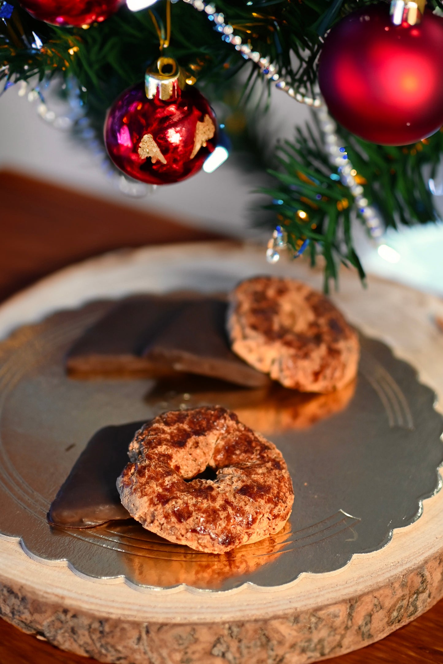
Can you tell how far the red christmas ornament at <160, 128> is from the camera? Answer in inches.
18.5 in
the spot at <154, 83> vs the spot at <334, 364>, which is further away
The spot at <334, 364>
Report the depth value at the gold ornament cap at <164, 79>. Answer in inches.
18.3 in
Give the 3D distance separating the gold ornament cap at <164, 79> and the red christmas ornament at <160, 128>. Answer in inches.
0.9 in
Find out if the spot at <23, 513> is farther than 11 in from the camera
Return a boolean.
True
